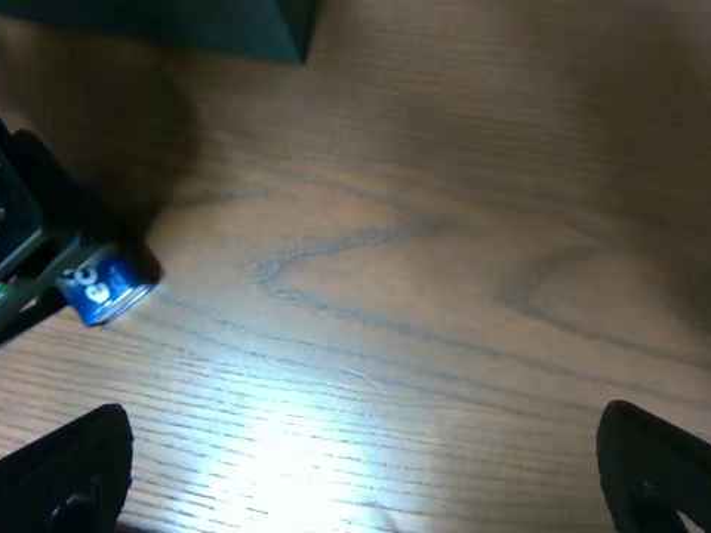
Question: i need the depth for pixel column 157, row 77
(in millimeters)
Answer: around 279 millimeters

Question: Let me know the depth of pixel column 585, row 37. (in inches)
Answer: around 10.3 inches

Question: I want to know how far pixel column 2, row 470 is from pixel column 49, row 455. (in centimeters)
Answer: around 0.6 centimeters

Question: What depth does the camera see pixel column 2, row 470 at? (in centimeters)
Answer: around 6.9 centimeters

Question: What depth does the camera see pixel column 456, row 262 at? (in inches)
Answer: around 10.3 inches

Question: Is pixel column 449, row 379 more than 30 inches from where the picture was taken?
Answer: no

